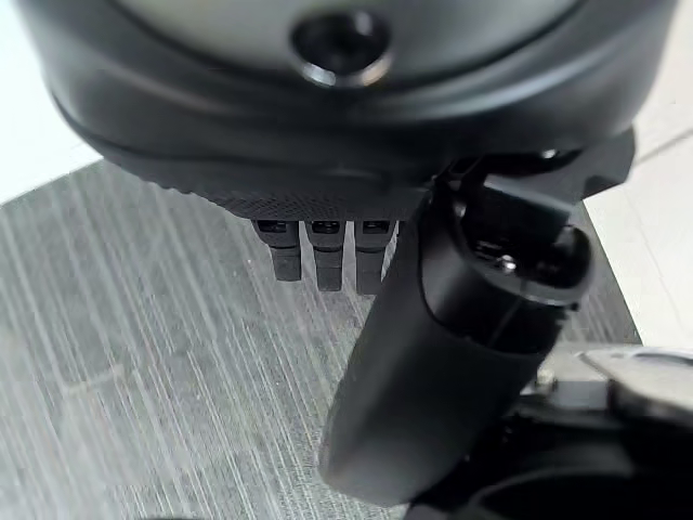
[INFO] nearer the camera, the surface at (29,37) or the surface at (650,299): the surface at (29,37)
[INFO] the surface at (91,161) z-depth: 57.9 cm
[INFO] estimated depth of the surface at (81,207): 57.5 cm
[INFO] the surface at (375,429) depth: 7.4 cm
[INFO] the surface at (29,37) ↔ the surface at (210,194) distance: 3.4 cm
